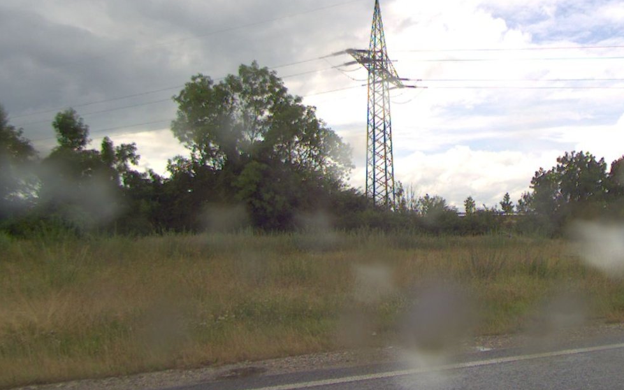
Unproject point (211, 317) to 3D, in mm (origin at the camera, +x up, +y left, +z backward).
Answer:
(-1721, 1445, -9378)

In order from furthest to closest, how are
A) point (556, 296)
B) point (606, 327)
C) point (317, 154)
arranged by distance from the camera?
1. point (317, 154)
2. point (556, 296)
3. point (606, 327)

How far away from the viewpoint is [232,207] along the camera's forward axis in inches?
1768

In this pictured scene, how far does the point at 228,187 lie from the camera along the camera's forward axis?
45351 mm

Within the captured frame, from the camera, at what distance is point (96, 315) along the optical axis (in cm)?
902

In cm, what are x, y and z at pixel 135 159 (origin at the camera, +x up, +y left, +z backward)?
(257, 1331, -4983)

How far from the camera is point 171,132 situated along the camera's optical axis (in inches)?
1869

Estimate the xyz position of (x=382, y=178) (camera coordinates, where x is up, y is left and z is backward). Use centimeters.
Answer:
(171, -741, -6521)

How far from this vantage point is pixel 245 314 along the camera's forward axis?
31.3 feet

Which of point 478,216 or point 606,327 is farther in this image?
point 478,216

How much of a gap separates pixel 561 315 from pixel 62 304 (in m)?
7.49

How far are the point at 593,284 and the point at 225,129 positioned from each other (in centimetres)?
3422

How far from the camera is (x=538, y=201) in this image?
253ft

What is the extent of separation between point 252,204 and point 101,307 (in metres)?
35.4

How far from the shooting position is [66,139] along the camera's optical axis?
140ft

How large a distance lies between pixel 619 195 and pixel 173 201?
2057 inches

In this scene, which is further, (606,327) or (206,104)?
(206,104)

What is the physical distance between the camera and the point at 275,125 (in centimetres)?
4354

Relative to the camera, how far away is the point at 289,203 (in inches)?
1869

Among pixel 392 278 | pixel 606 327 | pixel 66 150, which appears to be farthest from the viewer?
pixel 66 150

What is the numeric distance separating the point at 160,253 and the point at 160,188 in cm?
2452

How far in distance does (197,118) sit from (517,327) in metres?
40.8

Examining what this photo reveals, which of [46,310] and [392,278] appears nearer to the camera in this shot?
[46,310]
